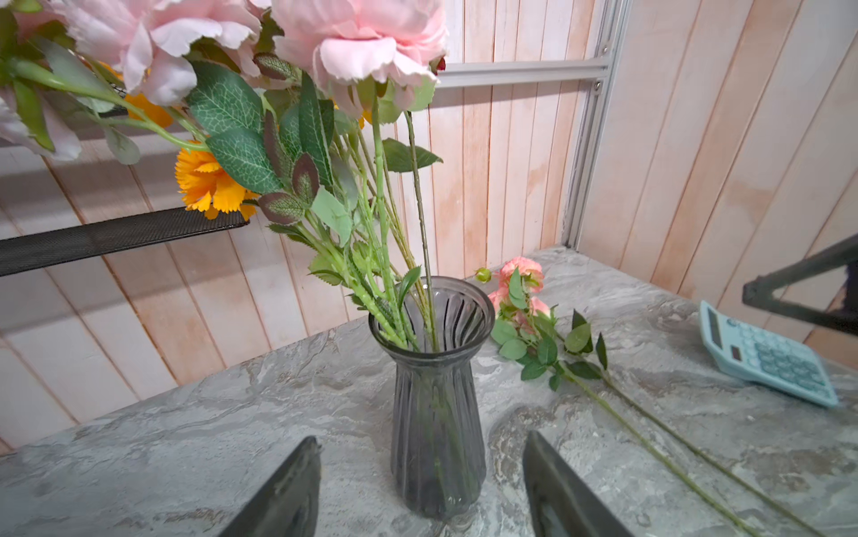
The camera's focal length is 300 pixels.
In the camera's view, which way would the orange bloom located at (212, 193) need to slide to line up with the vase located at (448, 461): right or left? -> right
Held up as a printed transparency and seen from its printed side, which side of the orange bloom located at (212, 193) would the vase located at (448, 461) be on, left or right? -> right
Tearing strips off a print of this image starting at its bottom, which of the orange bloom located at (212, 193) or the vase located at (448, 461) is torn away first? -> the vase
